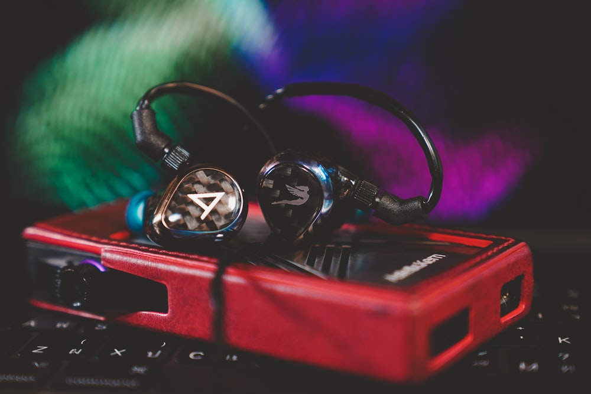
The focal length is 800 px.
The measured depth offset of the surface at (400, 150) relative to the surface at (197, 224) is 8.6 cm.
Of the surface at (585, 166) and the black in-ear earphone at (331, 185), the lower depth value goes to the black in-ear earphone at (331, 185).
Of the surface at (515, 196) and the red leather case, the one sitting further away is the surface at (515, 196).
